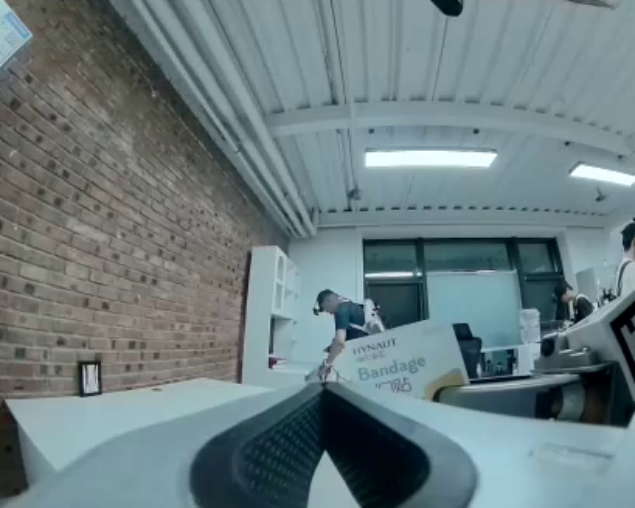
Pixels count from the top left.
What's the range from the camera to point (337, 196), in meters? Answer: 3.30m.
Of point (250, 247) and the box located at (402, 359), which one is farther from the camera? Answer: Point (250, 247).
Give me the depth of point (482, 81). Use meters. Answer: 1.48m.
Give the depth of point (460, 330) relative to the camera. Use meters. Answer: 2.21m.
In terms of distance from the camera, does point (191, 112) exceed point (145, 103)? Return a boolean. Answer: True
Give an estimate of the distance between the box located at (402, 359) and point (482, 81). Use meters. Answer: 2.42m.
What distance is point (180, 339) from the camera at, in meters? Answer: 1.34m.
